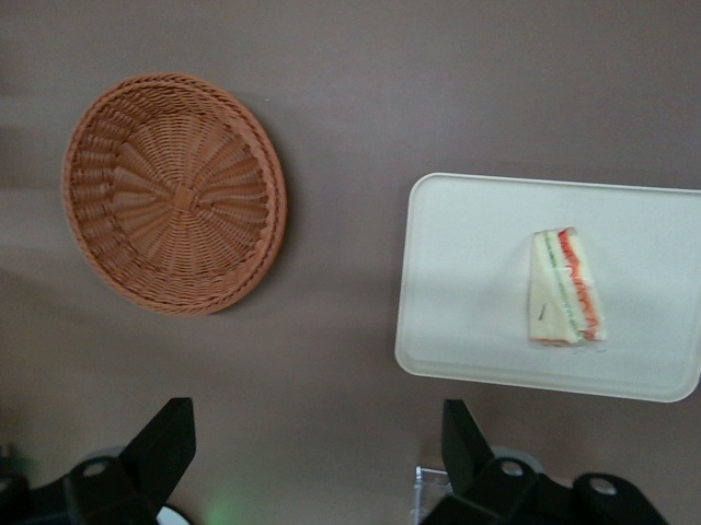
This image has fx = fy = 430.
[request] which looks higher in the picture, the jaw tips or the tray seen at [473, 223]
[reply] The tray seen at [473, 223].
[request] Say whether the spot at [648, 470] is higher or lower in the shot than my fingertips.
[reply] Lower.
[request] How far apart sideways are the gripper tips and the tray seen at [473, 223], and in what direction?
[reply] 16.4 cm to the right.
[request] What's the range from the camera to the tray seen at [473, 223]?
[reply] About 52.9 cm.
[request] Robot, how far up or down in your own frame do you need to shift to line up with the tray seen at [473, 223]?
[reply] 4.6 cm up.
